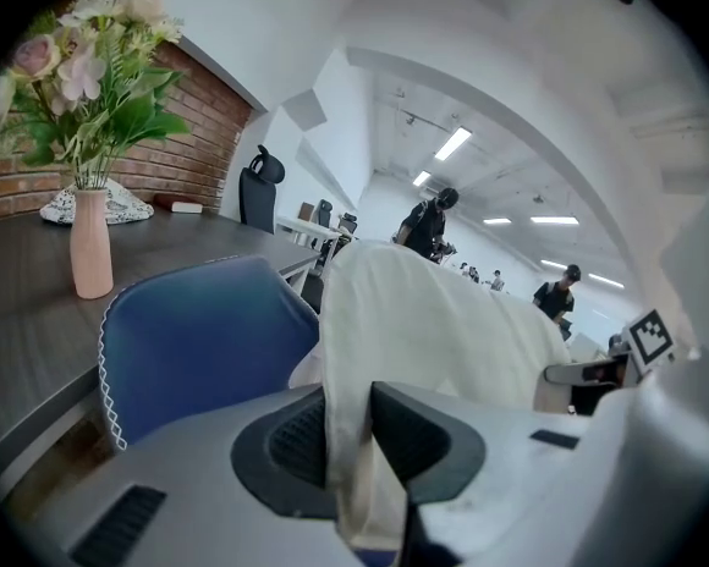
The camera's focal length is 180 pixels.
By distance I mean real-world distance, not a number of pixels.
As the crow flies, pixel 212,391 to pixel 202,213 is 34.4 in.
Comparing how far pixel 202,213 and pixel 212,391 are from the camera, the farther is pixel 202,213.
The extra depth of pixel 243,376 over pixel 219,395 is 2.2 in.
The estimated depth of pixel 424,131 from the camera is 113.6 in.
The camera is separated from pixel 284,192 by 67.0 in.
